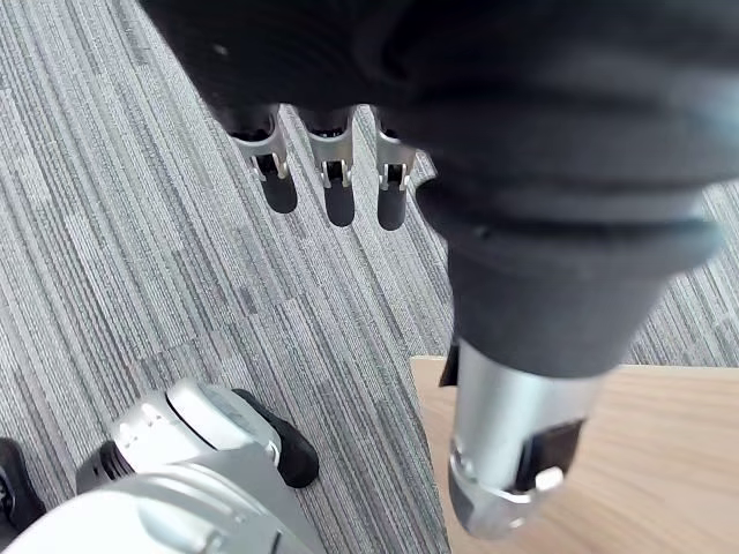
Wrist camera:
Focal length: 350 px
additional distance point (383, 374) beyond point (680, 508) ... 418 millimeters
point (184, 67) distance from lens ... 83 millimeters
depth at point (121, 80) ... 566 millimeters
